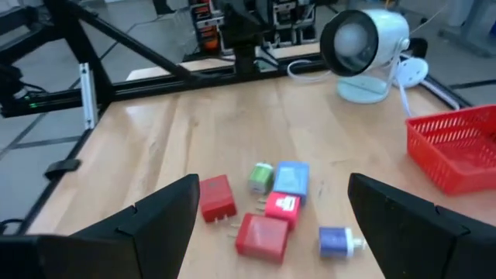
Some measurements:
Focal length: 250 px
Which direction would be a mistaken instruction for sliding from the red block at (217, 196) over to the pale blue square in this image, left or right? left
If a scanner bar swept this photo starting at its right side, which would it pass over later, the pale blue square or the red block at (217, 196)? the red block
